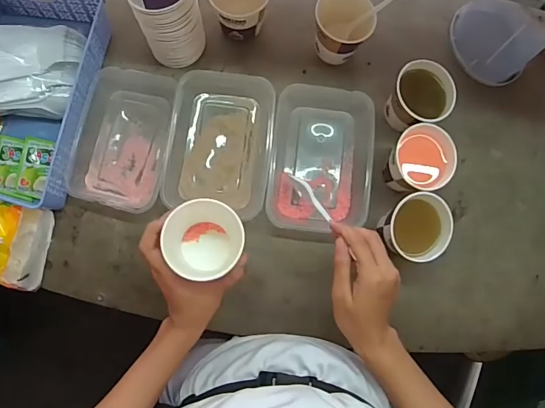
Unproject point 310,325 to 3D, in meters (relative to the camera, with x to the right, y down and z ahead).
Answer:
(0.048, 0.150, 0.538)

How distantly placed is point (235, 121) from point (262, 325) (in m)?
0.259

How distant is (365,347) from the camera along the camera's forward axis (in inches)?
17.42

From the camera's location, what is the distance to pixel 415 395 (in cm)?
41.5

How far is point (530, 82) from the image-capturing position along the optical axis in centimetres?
63.1

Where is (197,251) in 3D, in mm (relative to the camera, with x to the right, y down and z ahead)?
(-80, 52, 487)

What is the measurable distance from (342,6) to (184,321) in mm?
411

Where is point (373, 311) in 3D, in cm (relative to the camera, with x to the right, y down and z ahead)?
(10.1, 10.9, 43.5)

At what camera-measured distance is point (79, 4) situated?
1.696ft

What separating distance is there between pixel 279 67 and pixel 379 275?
318 mm

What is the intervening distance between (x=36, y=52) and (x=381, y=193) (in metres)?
0.494

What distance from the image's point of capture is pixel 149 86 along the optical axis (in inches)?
22.65

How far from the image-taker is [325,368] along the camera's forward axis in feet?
1.448

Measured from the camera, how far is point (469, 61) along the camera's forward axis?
602 mm

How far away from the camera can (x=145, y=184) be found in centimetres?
55.1

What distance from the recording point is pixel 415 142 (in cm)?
62.7
